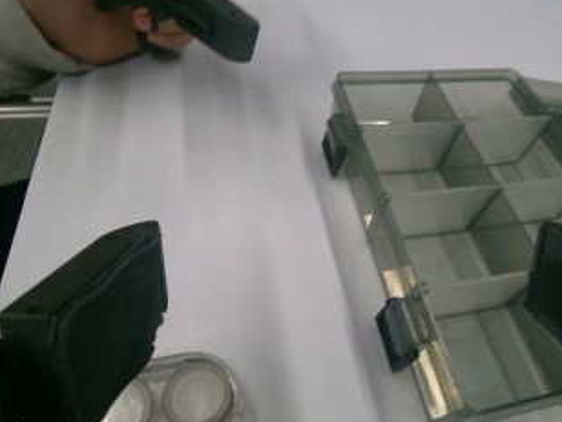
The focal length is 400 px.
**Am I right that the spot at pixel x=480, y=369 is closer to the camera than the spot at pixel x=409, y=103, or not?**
yes

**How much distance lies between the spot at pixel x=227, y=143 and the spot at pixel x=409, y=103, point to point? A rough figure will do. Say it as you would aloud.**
thirteen centimetres

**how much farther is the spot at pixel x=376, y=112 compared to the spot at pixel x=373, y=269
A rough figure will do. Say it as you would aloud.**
six centimetres

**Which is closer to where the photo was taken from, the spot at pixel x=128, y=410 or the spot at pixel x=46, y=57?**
the spot at pixel x=128, y=410

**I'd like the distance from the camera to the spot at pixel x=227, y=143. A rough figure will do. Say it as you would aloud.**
twenty-six centimetres

